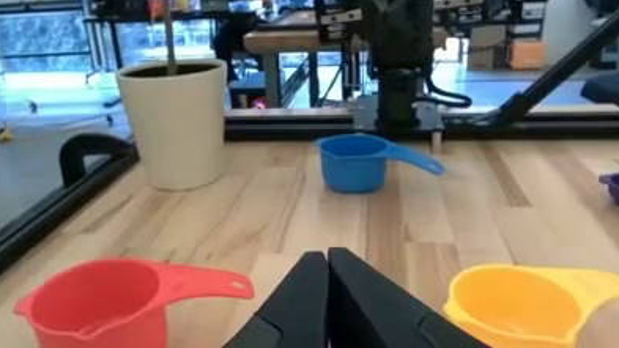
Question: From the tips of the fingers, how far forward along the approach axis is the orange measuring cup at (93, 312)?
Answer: 219 millimetres.

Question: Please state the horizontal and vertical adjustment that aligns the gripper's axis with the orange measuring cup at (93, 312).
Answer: 144 millimetres to the left, 160 millimetres down.

